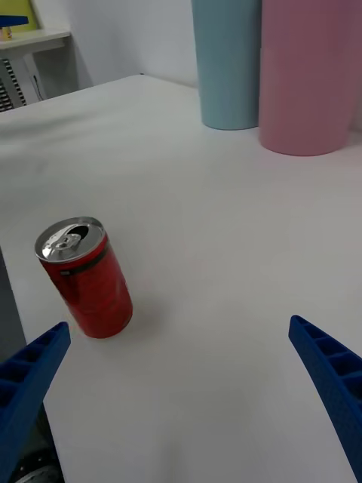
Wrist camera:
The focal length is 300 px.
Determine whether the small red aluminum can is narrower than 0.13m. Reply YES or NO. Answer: YES
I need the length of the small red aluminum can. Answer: 0.108m
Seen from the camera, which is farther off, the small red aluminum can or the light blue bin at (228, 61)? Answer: The light blue bin
